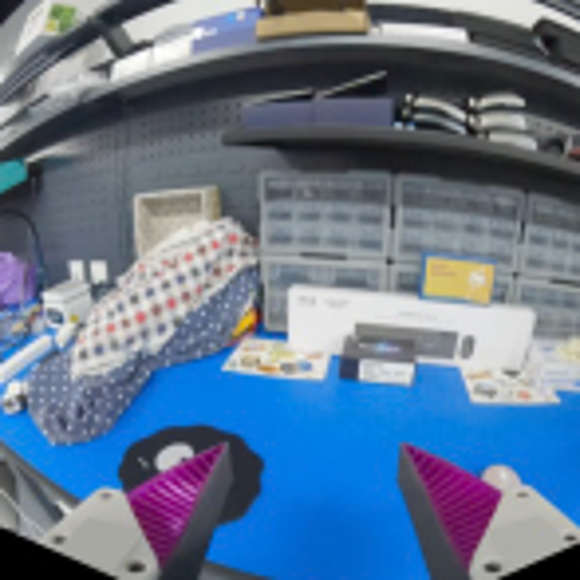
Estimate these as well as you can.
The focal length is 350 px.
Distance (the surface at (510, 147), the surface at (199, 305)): 26.7 inches
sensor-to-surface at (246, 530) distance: 13.0 inches
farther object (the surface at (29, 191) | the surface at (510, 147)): the surface at (29, 191)
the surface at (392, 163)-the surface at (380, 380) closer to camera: the surface at (380, 380)
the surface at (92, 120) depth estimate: 39.9 inches
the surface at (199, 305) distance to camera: 28.6 inches
